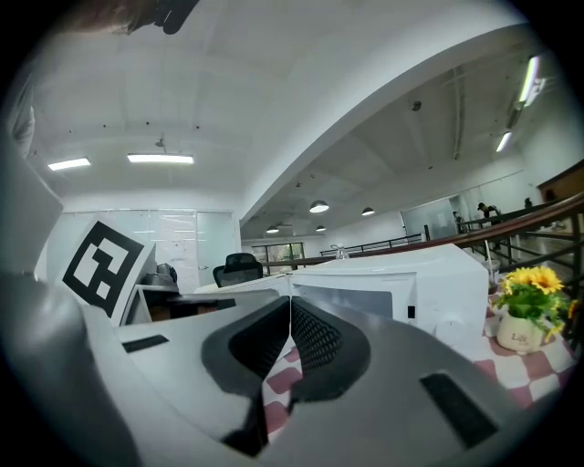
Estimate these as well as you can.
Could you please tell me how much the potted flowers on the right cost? Sorry, the photo can't show that.
Measured from the camera, is point <394, 133> farther than point <203, 163>? Answer yes or no. no
Could you tell me how far apart point <354, 152> and the spot seen at <402, 284> really are? Report lengths in cm. Round it. Spell it out. three hundred fifty-one centimetres
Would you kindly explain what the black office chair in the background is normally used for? It is normally used for sitting on, for example while working at a desk.
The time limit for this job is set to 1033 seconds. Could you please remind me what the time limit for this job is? The time limit for this job is 1033 seconds.
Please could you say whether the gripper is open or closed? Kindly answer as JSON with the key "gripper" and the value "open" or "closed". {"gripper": "closed"}
Depth to the spot seen at <402, 284>, please. Report lengths in cm. Round it. Spell it out. eighteen centimetres
